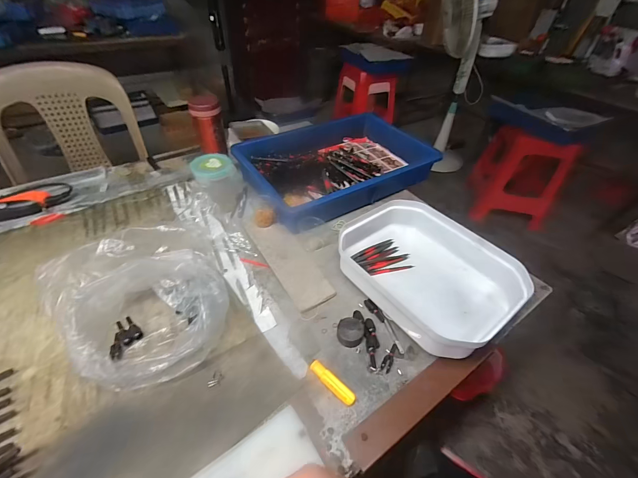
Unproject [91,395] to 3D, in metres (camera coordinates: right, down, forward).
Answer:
(-0.284, 0.196, 0.366)

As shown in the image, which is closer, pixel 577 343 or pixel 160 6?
pixel 577 343

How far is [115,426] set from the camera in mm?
342

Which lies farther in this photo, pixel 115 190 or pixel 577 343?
pixel 577 343

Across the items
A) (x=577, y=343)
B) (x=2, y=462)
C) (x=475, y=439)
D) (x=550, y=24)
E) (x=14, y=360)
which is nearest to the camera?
(x=2, y=462)

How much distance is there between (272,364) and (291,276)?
0.150m

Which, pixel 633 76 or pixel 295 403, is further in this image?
pixel 633 76

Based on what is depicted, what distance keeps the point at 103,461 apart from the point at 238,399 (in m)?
0.148

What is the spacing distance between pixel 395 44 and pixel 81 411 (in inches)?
100.01

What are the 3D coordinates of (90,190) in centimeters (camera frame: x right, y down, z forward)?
(-51.1, -10.8, 65.5)

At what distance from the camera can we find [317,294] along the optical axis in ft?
1.588

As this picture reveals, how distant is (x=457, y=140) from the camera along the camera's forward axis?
2.255 metres

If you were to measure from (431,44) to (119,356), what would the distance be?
8.264ft

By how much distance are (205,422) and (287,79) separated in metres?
2.661

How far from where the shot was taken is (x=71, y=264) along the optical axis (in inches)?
16.08

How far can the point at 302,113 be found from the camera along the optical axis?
2691 millimetres

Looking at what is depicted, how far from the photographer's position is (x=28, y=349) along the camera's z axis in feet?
1.333

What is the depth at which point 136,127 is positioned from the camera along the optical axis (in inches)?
37.62

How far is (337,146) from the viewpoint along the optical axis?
2.813 ft

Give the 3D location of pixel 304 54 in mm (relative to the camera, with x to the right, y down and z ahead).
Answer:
(-121, -1534, 2450)

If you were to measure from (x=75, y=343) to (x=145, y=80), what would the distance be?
2.287 m

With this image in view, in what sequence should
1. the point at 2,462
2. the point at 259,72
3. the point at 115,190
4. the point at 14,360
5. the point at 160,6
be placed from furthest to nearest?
the point at 259,72, the point at 160,6, the point at 115,190, the point at 14,360, the point at 2,462

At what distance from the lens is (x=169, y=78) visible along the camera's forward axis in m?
2.056
